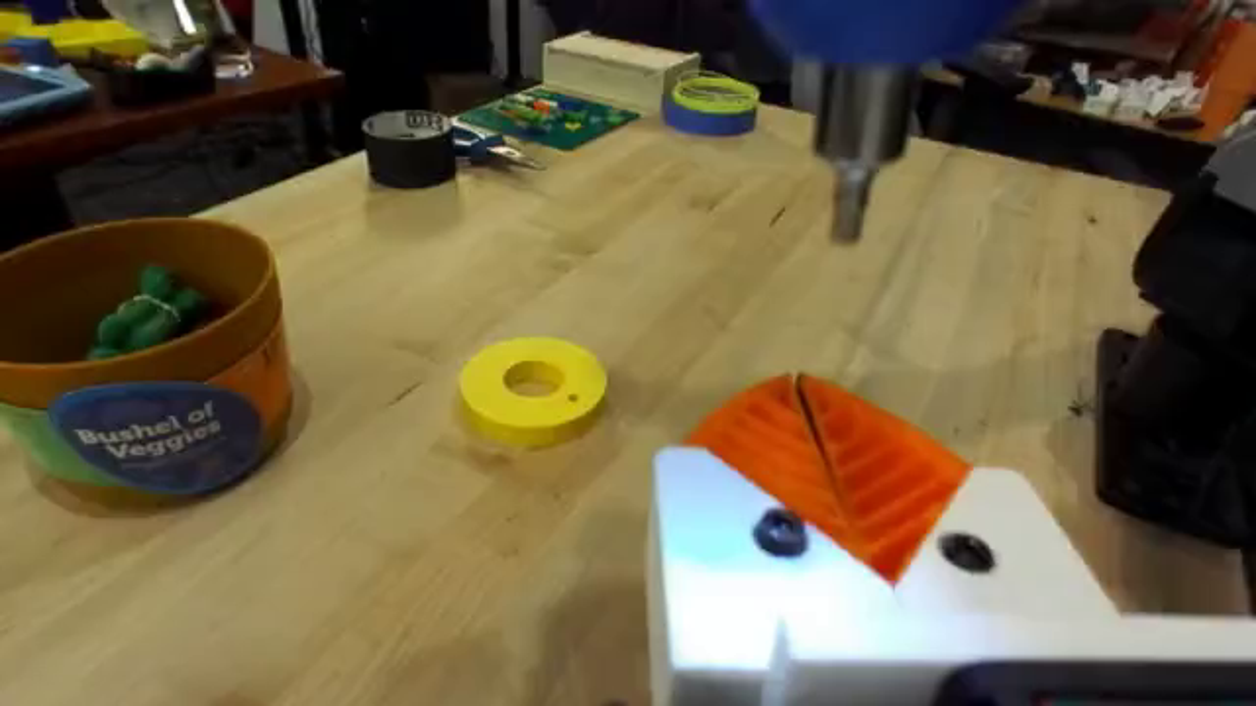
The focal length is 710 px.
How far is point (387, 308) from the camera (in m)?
0.514
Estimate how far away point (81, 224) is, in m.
2.456
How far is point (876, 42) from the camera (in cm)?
7.4
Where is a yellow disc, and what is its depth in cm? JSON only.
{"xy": [534, 379], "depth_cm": 45.0}
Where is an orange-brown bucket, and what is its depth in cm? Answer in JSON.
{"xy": [159, 420], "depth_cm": 31.7}
